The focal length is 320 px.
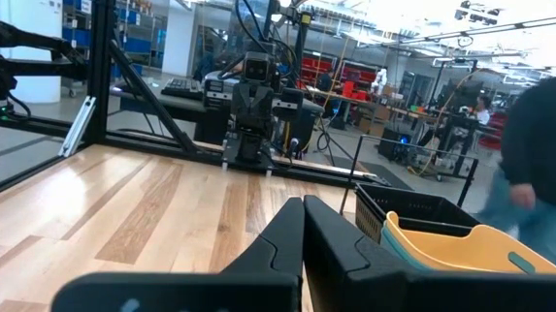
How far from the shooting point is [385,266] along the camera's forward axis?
6.1 centimetres

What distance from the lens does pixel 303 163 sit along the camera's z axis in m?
0.904

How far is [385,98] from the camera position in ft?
17.201

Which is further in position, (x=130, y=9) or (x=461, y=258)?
(x=130, y=9)

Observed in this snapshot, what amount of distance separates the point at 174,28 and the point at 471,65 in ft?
15.397

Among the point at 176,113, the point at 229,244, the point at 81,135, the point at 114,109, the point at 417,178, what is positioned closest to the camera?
the point at 229,244

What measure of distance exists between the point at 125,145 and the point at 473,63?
5.623 m

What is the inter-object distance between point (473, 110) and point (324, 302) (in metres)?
5.756

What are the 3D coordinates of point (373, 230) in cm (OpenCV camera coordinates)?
(12.7, 9.9, 42.1)

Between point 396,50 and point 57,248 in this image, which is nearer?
point 57,248

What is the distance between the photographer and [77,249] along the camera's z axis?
14.75 inches

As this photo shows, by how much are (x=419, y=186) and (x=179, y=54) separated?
405.4 cm

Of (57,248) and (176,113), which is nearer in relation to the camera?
(57,248)

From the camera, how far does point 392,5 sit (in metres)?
4.820

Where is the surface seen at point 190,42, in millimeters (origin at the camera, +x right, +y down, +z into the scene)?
(-1366, -1781, 4867)

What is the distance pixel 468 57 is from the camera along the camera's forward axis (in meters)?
4.975

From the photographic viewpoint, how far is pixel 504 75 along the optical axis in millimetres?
4896

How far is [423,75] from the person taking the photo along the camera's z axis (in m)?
5.113

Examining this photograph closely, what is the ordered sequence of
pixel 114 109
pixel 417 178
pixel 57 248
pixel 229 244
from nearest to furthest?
pixel 57 248, pixel 229 244, pixel 114 109, pixel 417 178

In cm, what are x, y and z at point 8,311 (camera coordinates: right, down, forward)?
(-24.5, 14.2, 27.7)

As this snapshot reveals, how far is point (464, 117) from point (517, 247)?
5.370 meters

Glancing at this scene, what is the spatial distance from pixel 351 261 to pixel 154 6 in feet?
18.209

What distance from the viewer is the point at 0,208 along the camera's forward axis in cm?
41.7
